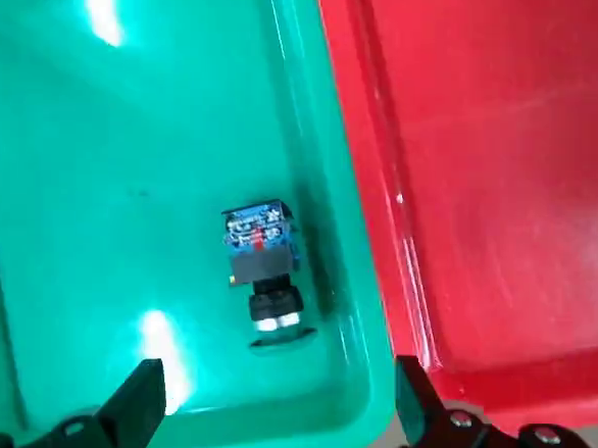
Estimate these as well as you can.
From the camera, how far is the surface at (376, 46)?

Around 23.0 centimetres.

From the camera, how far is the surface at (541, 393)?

Around 20.0 centimetres.

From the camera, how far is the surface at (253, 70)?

Around 23.9 centimetres.

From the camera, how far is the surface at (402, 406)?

Around 12.7 centimetres.

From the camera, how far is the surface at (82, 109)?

Around 25.3 centimetres.

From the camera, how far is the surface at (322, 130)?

Around 20.8 centimetres.

